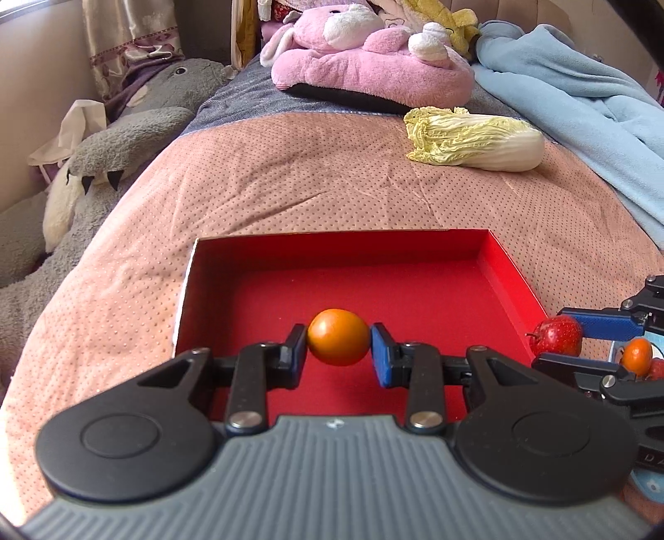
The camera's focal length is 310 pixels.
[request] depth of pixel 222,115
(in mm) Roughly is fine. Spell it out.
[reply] four hundred fifty-one millimetres
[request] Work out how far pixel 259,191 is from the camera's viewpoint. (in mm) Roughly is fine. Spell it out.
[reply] two hundred eighty-eight millimetres
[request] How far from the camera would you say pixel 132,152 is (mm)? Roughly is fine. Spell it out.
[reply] five hundred thirty-five millimetres
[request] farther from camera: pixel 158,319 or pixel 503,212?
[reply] pixel 503,212
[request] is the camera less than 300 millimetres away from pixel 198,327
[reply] yes
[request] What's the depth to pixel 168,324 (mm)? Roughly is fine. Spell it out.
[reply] one hundred eighty-one millimetres
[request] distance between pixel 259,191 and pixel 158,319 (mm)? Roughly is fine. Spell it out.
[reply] one hundred fifty-six millimetres
